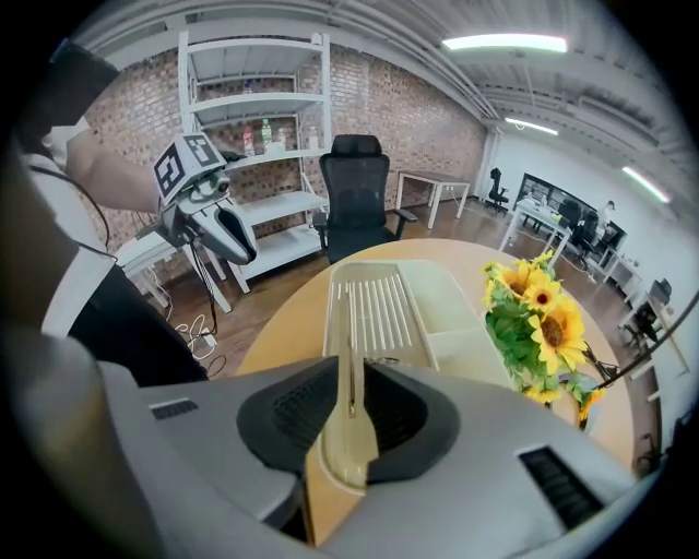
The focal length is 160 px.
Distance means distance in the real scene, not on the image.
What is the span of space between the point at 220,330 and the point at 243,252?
50.37 inches

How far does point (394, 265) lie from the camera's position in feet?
0.654

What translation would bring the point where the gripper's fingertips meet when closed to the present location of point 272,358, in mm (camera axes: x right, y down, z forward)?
(-112, 77, 120)

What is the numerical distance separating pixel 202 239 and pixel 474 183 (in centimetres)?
623.7

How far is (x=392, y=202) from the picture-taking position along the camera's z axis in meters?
2.683

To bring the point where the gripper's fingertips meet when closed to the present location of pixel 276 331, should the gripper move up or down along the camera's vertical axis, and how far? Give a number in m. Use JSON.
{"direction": "down", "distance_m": 0.044}

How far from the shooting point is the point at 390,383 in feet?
0.234

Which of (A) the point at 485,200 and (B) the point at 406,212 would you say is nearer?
(B) the point at 406,212

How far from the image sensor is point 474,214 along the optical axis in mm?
3037

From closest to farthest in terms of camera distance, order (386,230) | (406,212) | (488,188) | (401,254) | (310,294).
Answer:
1. (310,294)
2. (401,254)
3. (406,212)
4. (386,230)
5. (488,188)

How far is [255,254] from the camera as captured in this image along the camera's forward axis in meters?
0.233

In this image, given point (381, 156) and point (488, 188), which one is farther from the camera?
point (488, 188)

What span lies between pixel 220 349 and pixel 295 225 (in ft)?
5.153

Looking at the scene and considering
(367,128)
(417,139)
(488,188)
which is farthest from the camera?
(488,188)

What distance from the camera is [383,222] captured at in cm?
125.2

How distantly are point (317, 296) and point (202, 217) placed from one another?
23.7 centimetres

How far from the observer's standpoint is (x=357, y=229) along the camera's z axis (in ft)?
3.975

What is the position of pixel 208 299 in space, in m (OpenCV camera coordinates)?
(-1.341, 0.230, 1.273)

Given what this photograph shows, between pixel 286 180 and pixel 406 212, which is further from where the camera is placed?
pixel 286 180

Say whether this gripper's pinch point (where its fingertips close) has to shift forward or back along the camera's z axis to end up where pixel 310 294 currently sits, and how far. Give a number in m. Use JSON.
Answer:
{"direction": "forward", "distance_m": 0.226}

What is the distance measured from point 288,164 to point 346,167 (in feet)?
2.946

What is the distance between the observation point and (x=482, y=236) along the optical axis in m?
2.270

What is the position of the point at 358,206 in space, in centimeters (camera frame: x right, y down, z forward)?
(7.1, -51.7, 118.3)

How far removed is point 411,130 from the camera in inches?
79.13

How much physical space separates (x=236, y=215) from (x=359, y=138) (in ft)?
3.769

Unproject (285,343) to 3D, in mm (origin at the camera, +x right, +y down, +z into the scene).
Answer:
(-104, 111, 248)

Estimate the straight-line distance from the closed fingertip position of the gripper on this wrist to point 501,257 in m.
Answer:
0.634
